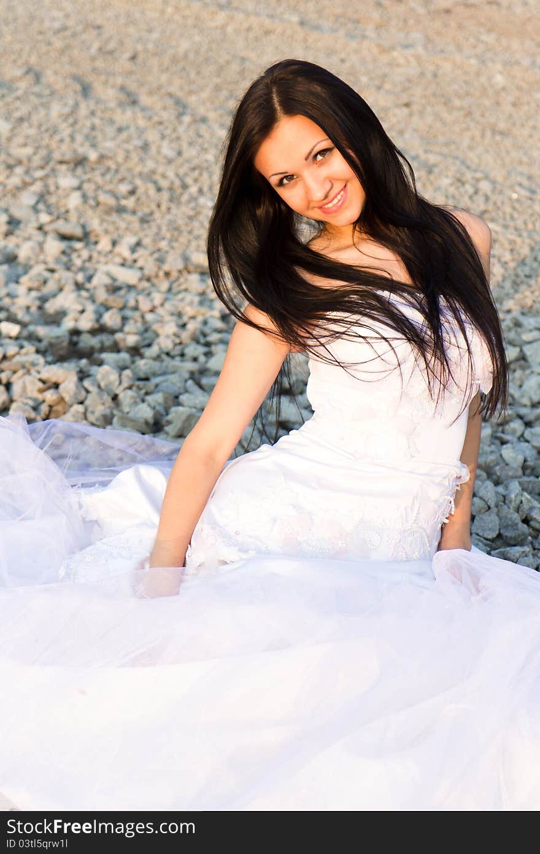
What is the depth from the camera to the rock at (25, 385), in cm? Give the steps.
Edges: (10, 388), (45, 388)
Physical size parallel to the image plane ≈ 15.1 cm
Size in pixels = 45 - 10 = 35 px
Focal length ≈ 900 px
Distance = focal length × physical size / size in pixels = 900 × 15.1 / 35 = 388.3 cm
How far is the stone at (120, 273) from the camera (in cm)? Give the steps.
Edges: (99, 268), (140, 279)
Physical size parallel to the image plane ≈ 22.6 cm
Size in pixels = √((140 - 99)² + (279 - 268)²) = 42 px
Distance = focal length × physical size / size in pixels = 900 × 22.6 / 42 = 484.3 cm
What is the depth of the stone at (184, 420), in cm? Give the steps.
Edges: (187, 407), (174, 438)
Physical size parallel to the image plane ≈ 14.2 cm
Size in pixels = √((187 - 174)² + (438 - 407)²) = 34 px
Distance = focal length × physical size / size in pixels = 900 × 14.2 / 34 = 375.9 cm
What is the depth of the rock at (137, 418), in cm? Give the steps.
Edges: (112, 421), (156, 421)
Physical size parallel to the image plane ≈ 18.2 cm
Size in pixels = 156 - 112 = 44 px
Distance = focal length × physical size / size in pixels = 900 × 18.2 / 44 = 372.3 cm
